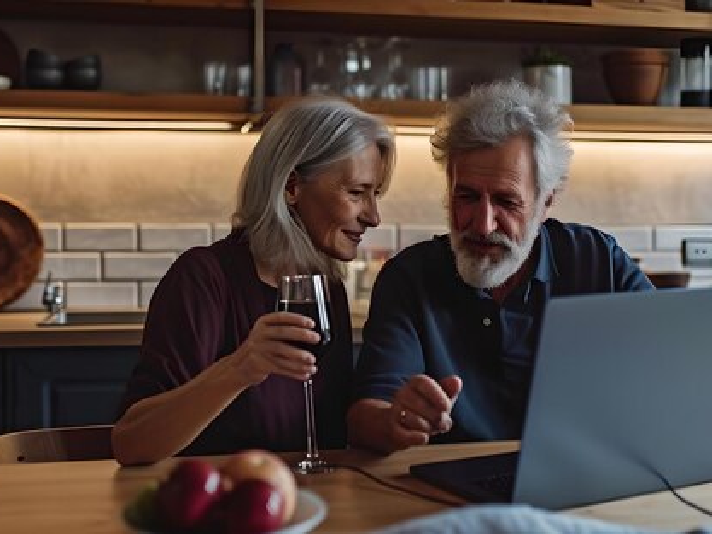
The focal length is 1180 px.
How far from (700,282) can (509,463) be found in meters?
2.67

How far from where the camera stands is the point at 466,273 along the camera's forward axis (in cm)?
207

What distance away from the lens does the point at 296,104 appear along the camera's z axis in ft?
7.00

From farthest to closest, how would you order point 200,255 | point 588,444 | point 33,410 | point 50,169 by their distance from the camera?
point 50,169
point 33,410
point 200,255
point 588,444

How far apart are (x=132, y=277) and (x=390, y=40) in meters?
1.11

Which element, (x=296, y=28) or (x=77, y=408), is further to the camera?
(x=296, y=28)

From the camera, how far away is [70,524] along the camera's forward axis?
4.44 ft

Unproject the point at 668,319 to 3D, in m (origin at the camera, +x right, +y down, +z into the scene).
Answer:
(0.36, 0.06, 1.34)

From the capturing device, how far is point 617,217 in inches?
161

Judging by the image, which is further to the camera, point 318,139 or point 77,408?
point 77,408

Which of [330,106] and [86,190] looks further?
[86,190]

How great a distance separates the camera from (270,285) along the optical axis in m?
2.09

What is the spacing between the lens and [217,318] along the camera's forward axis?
199cm

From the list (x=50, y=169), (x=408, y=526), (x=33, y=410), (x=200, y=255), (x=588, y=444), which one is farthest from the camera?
(x=50, y=169)

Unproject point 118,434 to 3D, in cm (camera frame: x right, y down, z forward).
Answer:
(-35, 24, 174)

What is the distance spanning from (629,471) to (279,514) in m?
0.50

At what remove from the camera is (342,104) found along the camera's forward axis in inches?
84.7

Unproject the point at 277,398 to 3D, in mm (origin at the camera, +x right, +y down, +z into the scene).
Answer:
(-133, 222, 2004)

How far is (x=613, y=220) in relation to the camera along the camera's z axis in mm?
4079

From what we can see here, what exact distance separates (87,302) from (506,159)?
2.05 meters

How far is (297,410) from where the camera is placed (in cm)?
202

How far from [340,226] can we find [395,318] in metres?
0.22

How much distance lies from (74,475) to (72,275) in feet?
7.27
